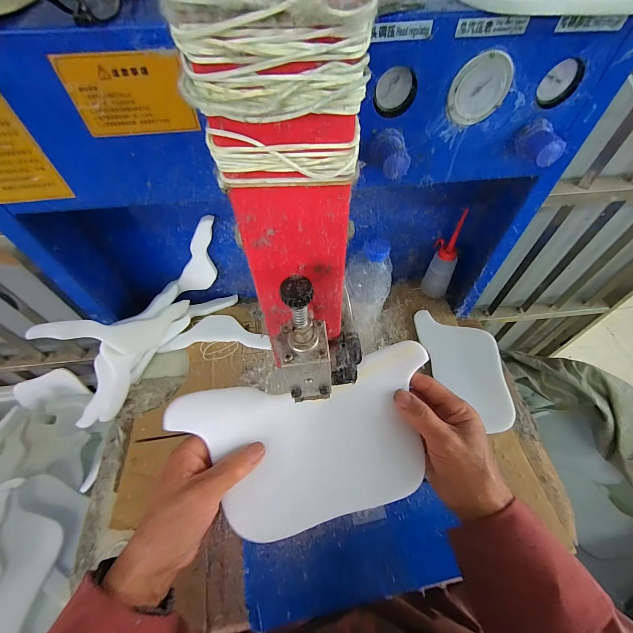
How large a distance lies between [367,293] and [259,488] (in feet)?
1.124

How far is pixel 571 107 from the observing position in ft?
1.026

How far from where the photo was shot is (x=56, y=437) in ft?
2.391

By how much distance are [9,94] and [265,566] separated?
1.818 feet

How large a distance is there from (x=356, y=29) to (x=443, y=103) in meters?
0.256

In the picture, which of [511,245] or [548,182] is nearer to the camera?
[548,182]

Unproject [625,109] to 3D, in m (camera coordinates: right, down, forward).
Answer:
(0.475, -0.317, 0.470)

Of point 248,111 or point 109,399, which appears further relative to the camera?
point 109,399

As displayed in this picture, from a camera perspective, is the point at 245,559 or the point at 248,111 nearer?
the point at 248,111

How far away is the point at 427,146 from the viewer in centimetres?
33.0

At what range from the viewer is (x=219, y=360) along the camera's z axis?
56.4 cm

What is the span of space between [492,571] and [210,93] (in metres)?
0.382

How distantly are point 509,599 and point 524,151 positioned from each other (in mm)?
428

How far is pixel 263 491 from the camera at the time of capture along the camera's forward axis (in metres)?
0.284

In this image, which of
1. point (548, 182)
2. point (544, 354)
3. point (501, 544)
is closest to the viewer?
point (501, 544)

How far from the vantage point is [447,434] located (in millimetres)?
280

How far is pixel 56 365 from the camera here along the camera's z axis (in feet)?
2.630

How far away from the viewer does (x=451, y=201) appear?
521 mm

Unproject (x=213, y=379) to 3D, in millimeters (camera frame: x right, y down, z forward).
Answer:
(-184, 112, 547)

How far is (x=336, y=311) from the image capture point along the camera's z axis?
0.738 feet

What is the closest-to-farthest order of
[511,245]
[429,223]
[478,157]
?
[478,157] → [511,245] → [429,223]

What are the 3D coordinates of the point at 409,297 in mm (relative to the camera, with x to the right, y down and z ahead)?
(195, -41, 638)

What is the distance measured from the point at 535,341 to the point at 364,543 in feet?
3.254
